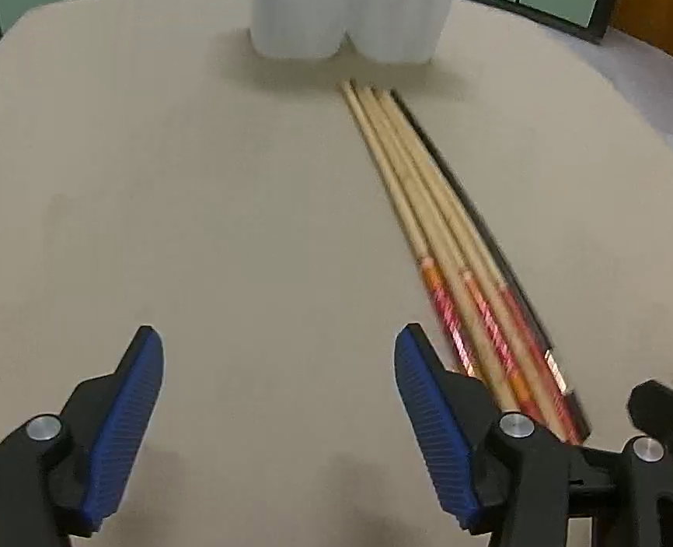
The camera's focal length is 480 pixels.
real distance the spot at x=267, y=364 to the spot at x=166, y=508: 6 cm
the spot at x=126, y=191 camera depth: 21 cm
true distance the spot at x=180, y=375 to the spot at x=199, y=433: 2 cm
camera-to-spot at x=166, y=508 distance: 13 cm
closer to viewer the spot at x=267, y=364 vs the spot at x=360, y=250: the spot at x=267, y=364
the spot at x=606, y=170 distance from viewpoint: 28 cm
